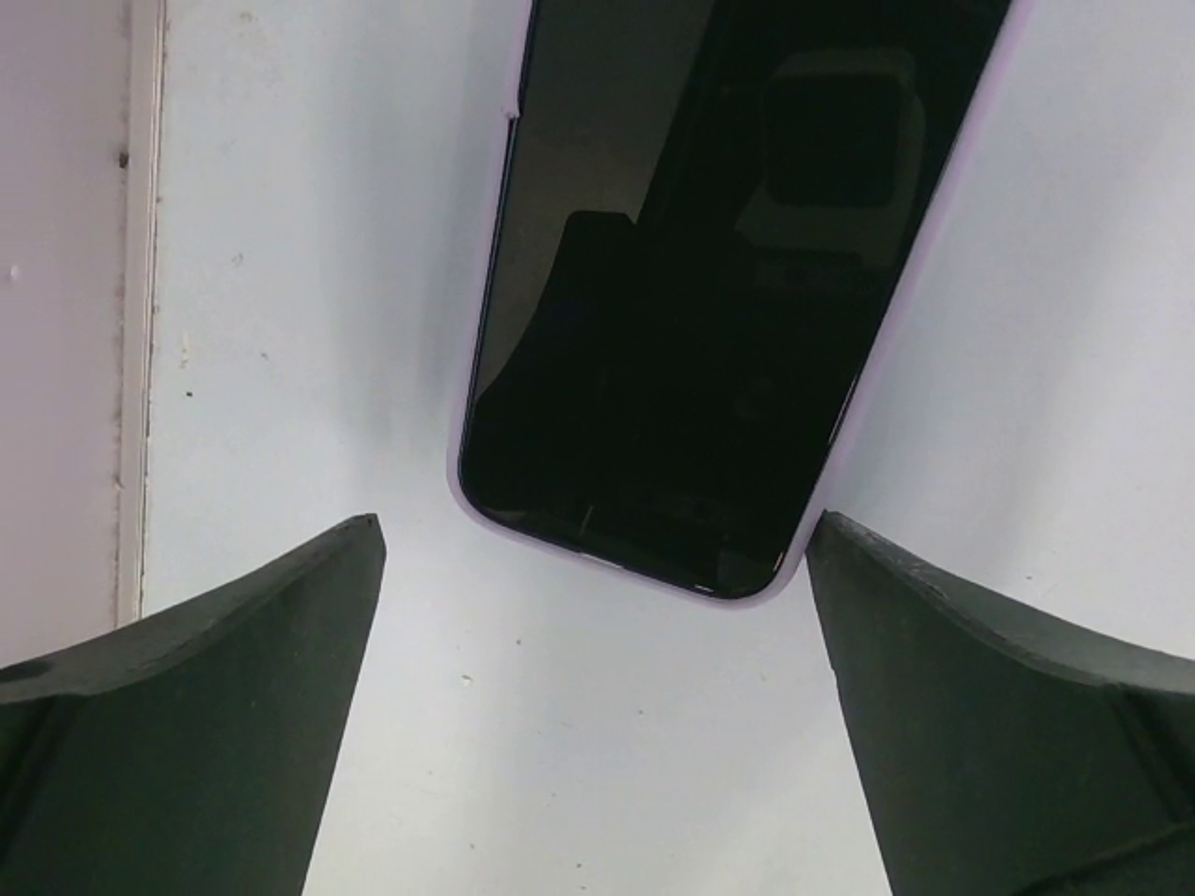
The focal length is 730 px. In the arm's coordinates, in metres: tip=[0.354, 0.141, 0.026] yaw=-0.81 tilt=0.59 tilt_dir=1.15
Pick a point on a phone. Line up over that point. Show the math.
Phone: at (729, 163)
Going straight down, the gripper lands at: (598, 535)
Error right in the picture ≈ 0.024 m
Error up in the picture ≈ 0.072 m
Picture right, in the arm's axes = (cos(yaw), sin(yaw)) = (cos(-0.81), sin(-0.81)) = (0.689, -0.724)
Picture up, in the arm's axes = (-sin(yaw), cos(yaw)) = (0.724, 0.689)
Move = error right × picture right + error up × picture up = 0.024 × (0.689, -0.724) + 0.072 × (0.724, 0.689) = (0.069, 0.032) m
Goal = tip + move = (0.354, 0.141) + (0.069, 0.032) = (0.423, 0.173) m
Distance to move = √(0.069² + 0.032²) = 0.076 m
Lined up before moving (within 0.02 m)? 0.076 ≥ 0.02, so no
